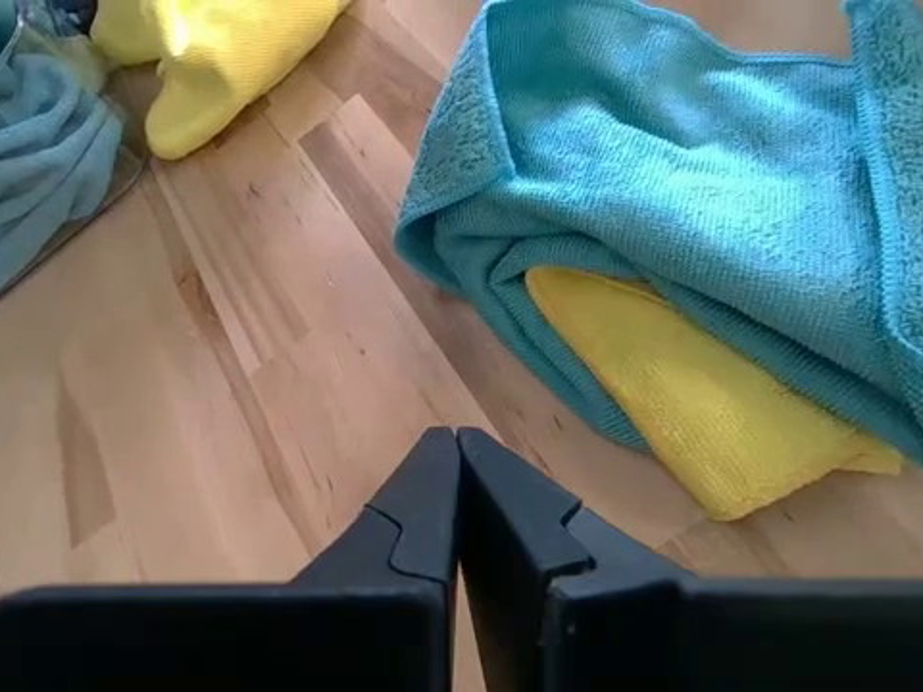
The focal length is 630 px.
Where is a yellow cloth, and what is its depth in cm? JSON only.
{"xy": [743, 439], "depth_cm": 19.8}
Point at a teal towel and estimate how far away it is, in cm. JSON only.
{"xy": [750, 181], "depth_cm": 21.4}
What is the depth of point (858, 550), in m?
0.195
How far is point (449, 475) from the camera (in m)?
0.085
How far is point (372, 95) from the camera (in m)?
0.350
